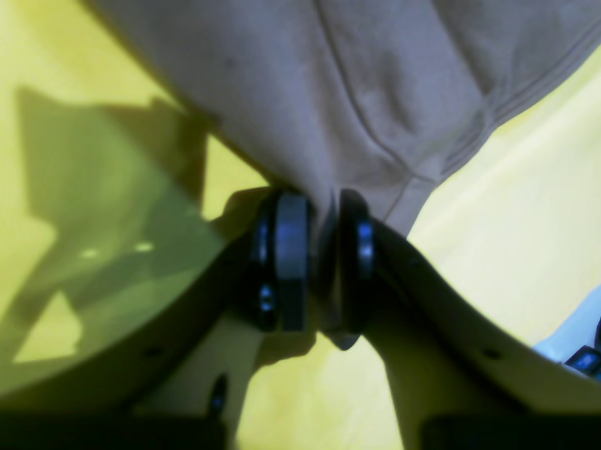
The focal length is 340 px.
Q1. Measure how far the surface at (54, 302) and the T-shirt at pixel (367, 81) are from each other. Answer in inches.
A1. The distance is about 4.7 inches.

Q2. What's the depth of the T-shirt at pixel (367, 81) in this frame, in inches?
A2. Depth: 4.4 inches.

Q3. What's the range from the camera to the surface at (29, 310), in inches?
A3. I'd estimate 4.2 inches.

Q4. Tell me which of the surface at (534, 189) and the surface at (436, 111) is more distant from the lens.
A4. Farther: the surface at (534, 189)

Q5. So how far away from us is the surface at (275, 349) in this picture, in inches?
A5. About 6.1 inches.

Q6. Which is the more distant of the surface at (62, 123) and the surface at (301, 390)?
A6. The surface at (301, 390) is the more distant one.

